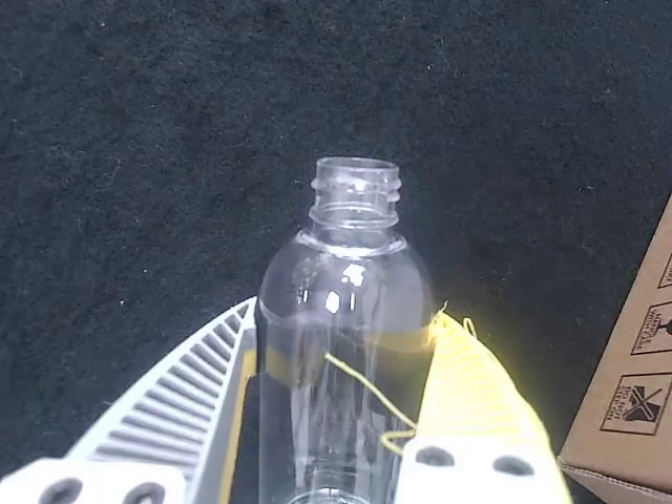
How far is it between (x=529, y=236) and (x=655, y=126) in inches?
3.67

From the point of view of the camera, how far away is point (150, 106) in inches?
7.06

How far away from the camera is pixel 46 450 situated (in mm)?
144

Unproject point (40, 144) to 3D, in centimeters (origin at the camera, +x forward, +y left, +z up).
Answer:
(16.8, 9.9, 3.6)

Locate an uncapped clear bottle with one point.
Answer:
[352,264]

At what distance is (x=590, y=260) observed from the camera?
19.6cm

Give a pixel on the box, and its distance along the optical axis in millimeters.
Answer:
[630, 399], 160 millimeters

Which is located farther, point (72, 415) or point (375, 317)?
point (72, 415)

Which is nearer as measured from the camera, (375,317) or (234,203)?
(375,317)

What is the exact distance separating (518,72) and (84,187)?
0.614 ft

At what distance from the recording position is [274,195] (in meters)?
0.178

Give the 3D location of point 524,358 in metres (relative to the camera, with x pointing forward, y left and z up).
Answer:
(0.179, -0.075, -0.042)

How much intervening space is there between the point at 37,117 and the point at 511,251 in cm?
18.5

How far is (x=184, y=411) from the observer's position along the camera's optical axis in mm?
91

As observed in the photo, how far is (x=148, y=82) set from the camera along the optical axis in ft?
0.597

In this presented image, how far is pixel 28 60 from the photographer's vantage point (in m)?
0.176

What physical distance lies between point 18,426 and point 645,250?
9.53 inches

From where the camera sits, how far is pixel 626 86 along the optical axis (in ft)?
0.744
